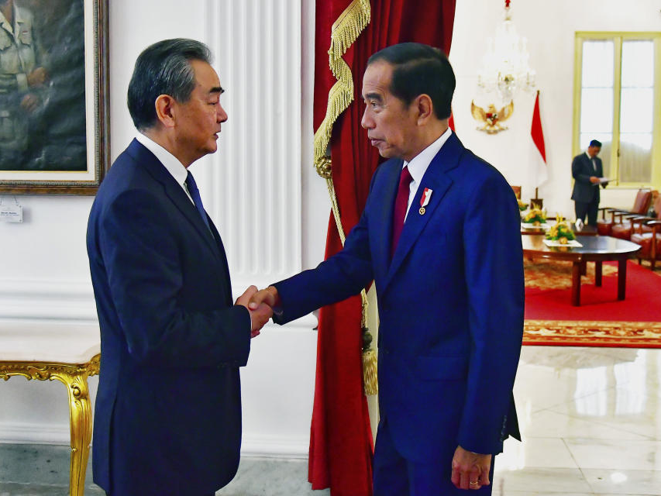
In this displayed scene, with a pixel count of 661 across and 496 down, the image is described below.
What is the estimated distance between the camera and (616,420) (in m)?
4.45

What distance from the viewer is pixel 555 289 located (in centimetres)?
890

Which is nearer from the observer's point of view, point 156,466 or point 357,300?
point 156,466

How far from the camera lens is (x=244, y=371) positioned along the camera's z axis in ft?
10.7

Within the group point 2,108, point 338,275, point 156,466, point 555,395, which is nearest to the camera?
point 156,466

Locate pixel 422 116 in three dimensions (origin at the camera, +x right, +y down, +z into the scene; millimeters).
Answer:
(241, -344, 1930)

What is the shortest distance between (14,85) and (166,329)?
221cm

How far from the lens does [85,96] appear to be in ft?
10.9

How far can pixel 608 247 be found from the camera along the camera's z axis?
821 centimetres

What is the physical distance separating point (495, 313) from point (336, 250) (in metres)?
1.37

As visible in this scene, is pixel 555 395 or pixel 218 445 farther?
pixel 555 395

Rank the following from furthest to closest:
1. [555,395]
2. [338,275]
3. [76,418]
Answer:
[555,395]
[76,418]
[338,275]

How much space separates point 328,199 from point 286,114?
0.42 metres

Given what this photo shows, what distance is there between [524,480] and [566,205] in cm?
1006

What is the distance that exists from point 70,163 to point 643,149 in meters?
11.7

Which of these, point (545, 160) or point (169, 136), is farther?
point (545, 160)

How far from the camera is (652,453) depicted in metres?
3.92

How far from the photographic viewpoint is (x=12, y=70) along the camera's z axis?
3.33m

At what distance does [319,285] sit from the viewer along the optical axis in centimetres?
232

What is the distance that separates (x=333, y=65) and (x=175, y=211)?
1428 mm

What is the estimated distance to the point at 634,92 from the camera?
1283 cm

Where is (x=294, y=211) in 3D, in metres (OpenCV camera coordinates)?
(-0.16, -0.16, 3.22)

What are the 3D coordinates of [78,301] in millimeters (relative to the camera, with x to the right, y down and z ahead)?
(-1166, 246, 3408)
